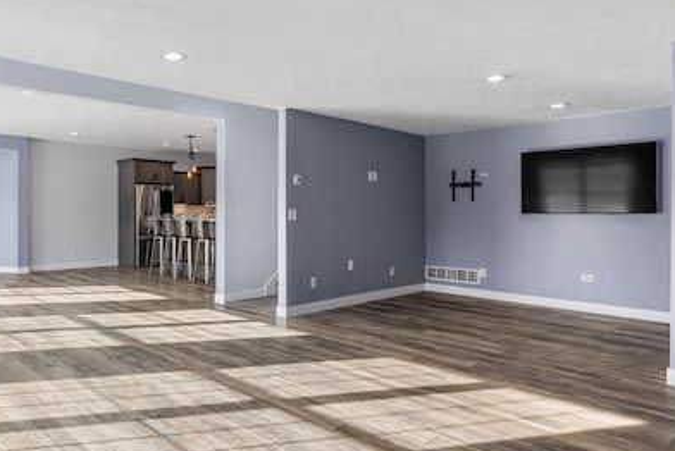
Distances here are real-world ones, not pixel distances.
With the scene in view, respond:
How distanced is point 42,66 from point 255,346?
2.99m

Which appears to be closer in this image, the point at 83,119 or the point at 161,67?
the point at 161,67

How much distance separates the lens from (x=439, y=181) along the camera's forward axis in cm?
797

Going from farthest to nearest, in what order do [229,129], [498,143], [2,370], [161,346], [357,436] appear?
[498,143] > [229,129] > [161,346] > [2,370] > [357,436]

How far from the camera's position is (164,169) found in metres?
10.6

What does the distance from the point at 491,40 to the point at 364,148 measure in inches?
133

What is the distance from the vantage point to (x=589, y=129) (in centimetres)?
670

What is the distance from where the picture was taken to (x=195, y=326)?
5.13 metres

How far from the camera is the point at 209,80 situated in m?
4.53

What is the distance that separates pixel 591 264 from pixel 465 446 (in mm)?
4652

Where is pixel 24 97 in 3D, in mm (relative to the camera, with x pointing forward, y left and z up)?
(5361, 3575, 1470)

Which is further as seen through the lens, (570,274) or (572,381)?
(570,274)

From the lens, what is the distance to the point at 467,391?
3.61 m

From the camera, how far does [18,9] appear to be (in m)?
2.71

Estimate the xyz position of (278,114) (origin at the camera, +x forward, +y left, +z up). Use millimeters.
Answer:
(6217, 749, 1363)

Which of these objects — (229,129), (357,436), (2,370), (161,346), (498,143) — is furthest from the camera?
(498,143)

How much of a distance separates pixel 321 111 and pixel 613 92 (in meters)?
2.88

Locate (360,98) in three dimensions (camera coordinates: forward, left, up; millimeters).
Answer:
(5401, -212, 1317)

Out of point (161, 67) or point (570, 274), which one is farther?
point (570, 274)

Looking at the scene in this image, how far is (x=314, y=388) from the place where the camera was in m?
3.50

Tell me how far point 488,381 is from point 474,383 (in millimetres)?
116

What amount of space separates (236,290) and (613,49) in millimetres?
4543

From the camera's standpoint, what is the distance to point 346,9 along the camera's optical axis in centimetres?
296
